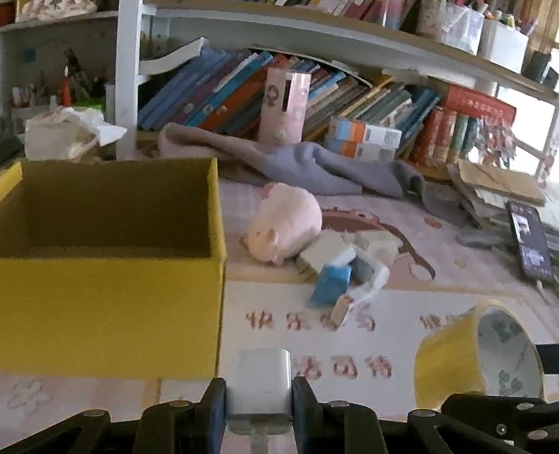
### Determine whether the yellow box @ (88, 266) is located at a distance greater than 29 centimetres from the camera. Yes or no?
No

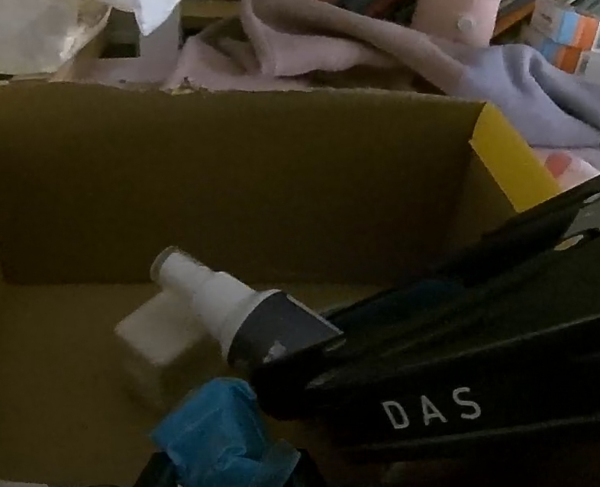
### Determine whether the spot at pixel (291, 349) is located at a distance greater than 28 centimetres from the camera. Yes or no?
No

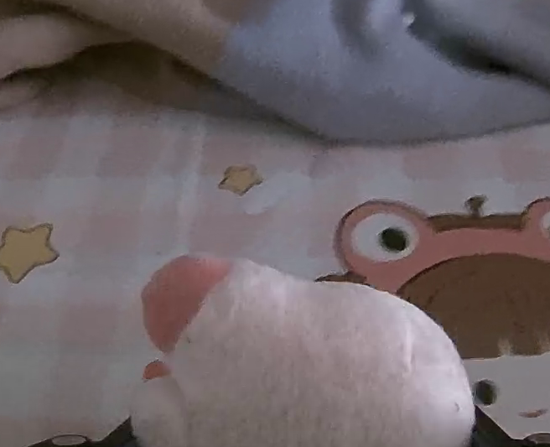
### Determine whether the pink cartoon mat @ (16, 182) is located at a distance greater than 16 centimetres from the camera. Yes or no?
Yes

